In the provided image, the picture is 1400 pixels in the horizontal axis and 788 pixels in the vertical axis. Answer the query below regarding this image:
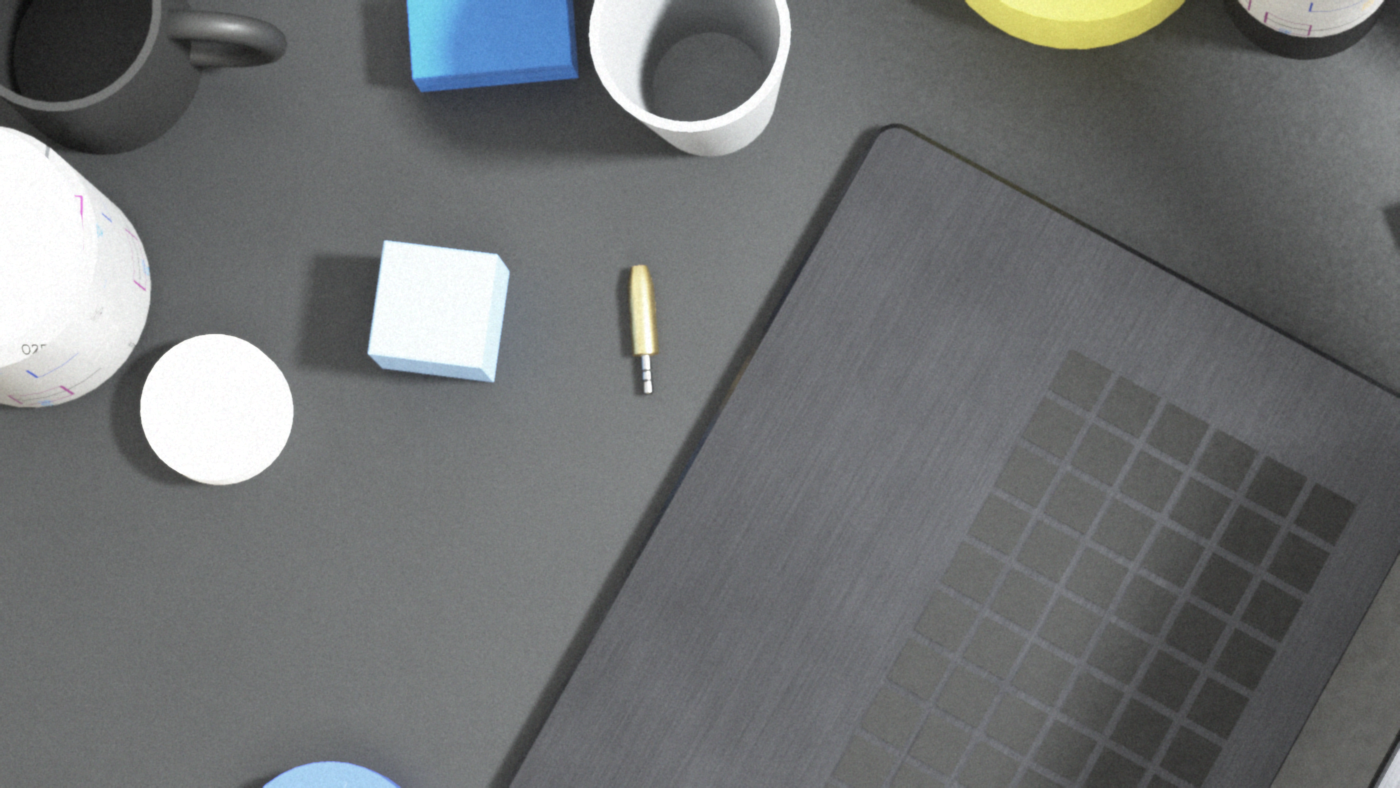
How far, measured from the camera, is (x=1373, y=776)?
1.433m

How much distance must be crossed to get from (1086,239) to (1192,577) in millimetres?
122

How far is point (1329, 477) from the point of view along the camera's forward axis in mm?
1645

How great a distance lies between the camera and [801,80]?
168.8cm

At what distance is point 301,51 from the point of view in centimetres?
170.1

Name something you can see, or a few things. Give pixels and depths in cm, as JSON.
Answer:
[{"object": "cup", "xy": [693, 66], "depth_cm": 168.7}, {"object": "mug", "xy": [104, 51], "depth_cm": 170.2}]

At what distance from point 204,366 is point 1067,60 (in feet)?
1.048

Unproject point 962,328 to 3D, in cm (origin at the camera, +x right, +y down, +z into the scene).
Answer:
(9.1, -2.3, 166.0)

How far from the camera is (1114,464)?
1650 millimetres

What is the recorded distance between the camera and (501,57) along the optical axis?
5.479 ft

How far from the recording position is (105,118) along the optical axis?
1643 mm

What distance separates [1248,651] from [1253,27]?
0.214 meters

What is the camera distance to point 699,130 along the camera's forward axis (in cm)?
158.4

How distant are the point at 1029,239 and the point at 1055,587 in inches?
4.76

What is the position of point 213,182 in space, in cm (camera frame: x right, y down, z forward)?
(-17.2, -7.5, 169.8)
